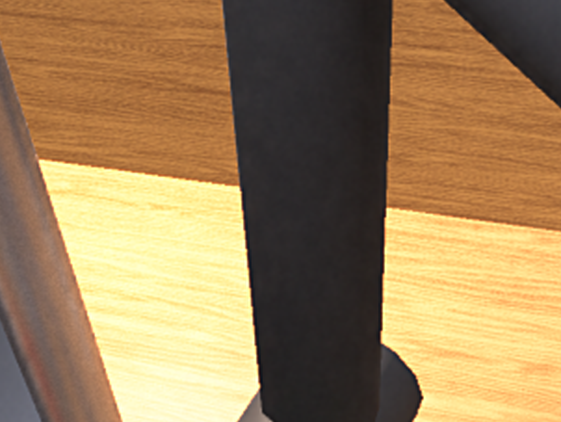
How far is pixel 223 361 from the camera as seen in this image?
0.97m

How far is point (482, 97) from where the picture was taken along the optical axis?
103.20 inches

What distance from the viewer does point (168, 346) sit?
0.99 meters

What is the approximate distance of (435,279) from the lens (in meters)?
1.01
